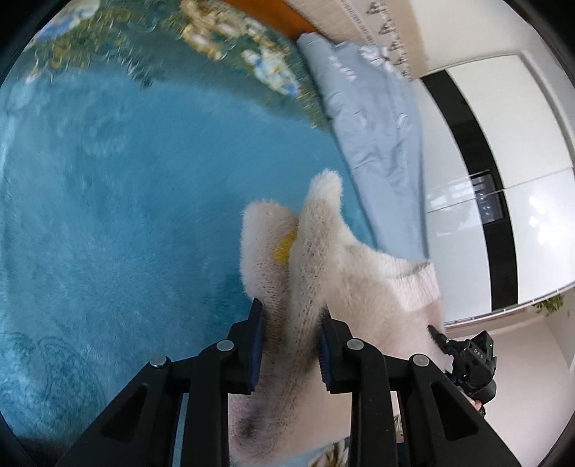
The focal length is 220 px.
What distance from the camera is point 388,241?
0.589m

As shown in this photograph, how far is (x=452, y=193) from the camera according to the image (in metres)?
1.305

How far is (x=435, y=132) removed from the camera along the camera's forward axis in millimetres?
1252

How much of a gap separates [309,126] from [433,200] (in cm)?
143.3

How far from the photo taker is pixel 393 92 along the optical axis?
0.664 meters

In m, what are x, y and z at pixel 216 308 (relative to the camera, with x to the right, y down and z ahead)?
(-0.068, 0.060, 0.197)

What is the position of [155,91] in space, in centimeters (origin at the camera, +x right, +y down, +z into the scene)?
(-16.0, -18.7, 18.2)

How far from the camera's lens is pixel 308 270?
111 millimetres

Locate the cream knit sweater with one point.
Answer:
[309,259]

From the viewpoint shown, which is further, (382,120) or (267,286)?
(382,120)

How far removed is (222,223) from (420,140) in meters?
1.155

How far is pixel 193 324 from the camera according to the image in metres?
0.175

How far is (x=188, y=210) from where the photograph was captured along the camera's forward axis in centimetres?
19.9

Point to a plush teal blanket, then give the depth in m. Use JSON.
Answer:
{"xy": [118, 201], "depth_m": 0.144}

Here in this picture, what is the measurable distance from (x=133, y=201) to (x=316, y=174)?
350mm

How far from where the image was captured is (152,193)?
0.562ft

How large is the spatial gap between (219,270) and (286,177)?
202mm

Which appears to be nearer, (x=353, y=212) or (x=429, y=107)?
(x=353, y=212)
